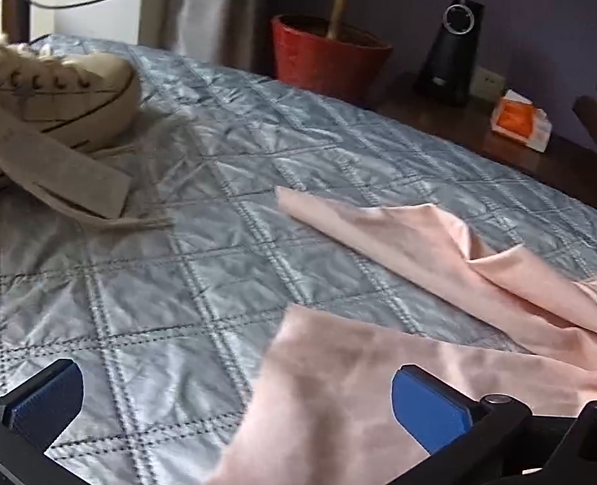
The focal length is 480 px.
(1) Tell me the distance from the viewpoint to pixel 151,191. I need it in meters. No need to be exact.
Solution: 0.29 m.
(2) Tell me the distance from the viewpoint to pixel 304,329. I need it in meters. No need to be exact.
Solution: 0.23 m.
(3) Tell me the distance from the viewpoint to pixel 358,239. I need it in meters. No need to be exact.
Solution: 0.29 m.
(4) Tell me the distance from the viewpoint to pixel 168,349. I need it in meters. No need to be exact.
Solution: 0.20 m.
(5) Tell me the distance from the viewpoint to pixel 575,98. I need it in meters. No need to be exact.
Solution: 1.13 m.
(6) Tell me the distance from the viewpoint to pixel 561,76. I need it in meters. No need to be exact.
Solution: 1.12 m.
